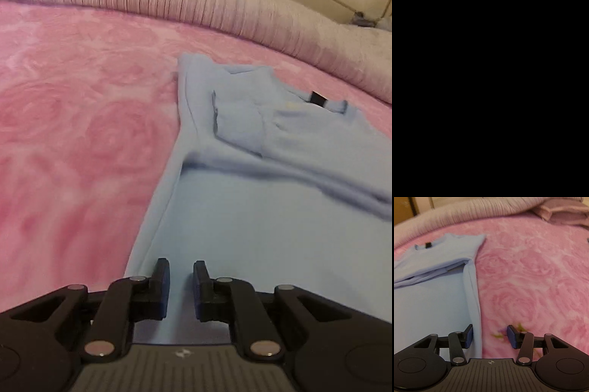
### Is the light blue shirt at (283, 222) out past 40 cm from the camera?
No

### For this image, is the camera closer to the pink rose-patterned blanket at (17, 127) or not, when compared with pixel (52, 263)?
No

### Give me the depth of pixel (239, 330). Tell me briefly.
Estimated at 6.8 cm.

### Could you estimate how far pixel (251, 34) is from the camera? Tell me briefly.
Maybe 57.4 cm.

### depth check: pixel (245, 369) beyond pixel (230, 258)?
No

